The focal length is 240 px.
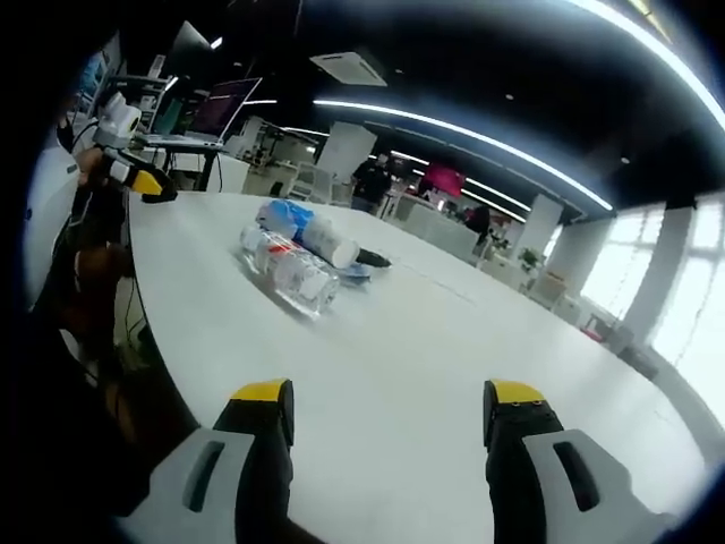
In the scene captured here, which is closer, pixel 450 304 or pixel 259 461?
pixel 259 461

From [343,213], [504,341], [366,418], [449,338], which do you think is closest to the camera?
[366,418]

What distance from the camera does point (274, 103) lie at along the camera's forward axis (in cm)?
364.4

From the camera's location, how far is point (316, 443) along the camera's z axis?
13.2cm

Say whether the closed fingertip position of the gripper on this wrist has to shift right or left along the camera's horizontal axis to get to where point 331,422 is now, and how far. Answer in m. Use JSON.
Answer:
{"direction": "left", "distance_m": 0.051}

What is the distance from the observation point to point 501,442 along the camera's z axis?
6.5 centimetres

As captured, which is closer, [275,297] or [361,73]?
[275,297]

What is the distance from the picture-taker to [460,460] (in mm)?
154

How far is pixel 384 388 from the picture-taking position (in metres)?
0.212

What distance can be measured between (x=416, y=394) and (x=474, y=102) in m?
3.928

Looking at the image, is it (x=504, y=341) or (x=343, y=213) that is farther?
(x=343, y=213)

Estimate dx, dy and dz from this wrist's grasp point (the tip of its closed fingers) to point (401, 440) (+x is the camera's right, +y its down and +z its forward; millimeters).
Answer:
(3, 75, 33)

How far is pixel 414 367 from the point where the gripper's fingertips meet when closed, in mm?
140

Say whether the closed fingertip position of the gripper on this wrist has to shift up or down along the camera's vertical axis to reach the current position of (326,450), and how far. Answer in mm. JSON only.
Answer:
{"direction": "down", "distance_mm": 63}

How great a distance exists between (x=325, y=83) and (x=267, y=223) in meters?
4.748

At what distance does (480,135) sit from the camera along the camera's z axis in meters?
3.363

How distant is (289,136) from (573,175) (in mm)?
5470

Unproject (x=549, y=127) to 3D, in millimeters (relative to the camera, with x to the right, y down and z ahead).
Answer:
(2293, -2083, 2222)

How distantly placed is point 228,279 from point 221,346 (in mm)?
118

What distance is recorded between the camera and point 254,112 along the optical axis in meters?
3.685

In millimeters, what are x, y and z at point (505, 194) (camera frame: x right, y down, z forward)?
(2625, -1807, 4471)

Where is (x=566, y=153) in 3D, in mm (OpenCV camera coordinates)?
(2786, -1899, 2482)

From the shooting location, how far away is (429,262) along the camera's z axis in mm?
799

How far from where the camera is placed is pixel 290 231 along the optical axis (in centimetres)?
38.2

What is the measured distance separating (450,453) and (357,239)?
24.09 inches

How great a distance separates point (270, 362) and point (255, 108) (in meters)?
5.709

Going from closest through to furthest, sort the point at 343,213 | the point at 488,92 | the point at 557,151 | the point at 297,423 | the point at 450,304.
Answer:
the point at 297,423 < the point at 450,304 < the point at 343,213 < the point at 488,92 < the point at 557,151
